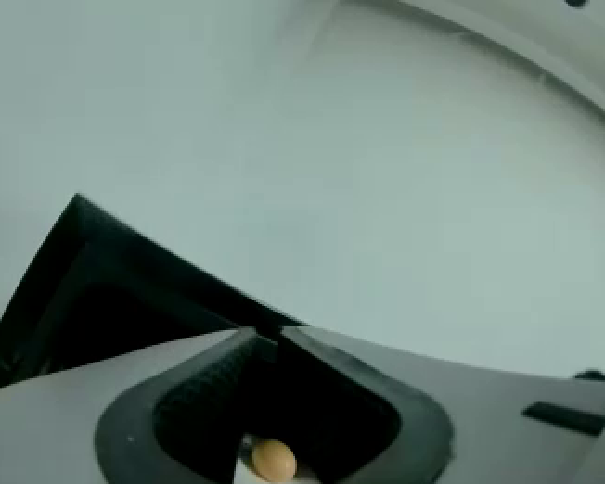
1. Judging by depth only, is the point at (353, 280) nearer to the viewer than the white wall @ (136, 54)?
no
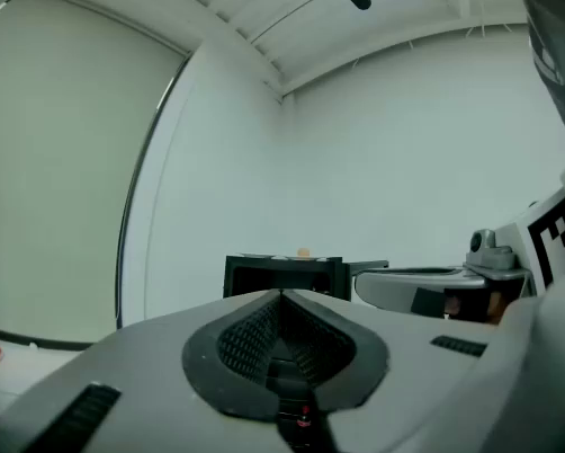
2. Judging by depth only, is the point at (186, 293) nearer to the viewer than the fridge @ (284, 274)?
no
